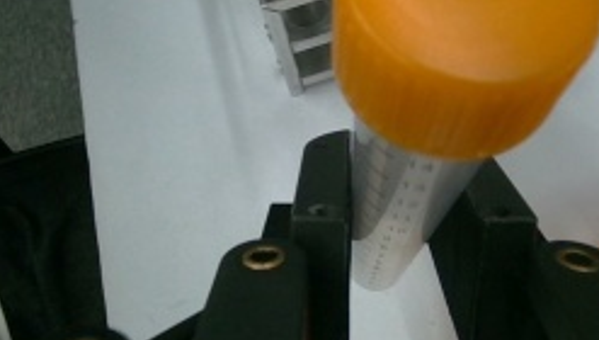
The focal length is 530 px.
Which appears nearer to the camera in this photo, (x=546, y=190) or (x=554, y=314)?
(x=554, y=314)

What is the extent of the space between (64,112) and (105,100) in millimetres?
879

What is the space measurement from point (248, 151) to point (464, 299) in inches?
7.19

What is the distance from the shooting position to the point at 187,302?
0.766 ft

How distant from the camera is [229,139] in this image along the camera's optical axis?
25.7cm

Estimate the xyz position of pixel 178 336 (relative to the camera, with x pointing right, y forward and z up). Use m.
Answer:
(-0.015, 0.067, -0.020)

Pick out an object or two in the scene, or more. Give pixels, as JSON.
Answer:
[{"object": "orange cap", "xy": [466, 18]}, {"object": "clear tube", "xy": [394, 217]}]

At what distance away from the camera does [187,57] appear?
10.89 inches

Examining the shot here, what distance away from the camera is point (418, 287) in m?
0.221

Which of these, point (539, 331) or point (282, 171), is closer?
point (539, 331)

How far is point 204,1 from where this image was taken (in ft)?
0.944

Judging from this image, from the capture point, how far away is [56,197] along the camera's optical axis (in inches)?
15.19

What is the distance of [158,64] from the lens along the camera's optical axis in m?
0.277

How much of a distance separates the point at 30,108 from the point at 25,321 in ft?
2.786

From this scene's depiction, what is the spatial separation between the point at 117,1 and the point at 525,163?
23.2cm

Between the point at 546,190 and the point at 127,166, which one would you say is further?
the point at 127,166

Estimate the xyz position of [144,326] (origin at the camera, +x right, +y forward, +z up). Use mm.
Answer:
(-65, 232, -66)

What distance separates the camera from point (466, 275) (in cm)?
7.8
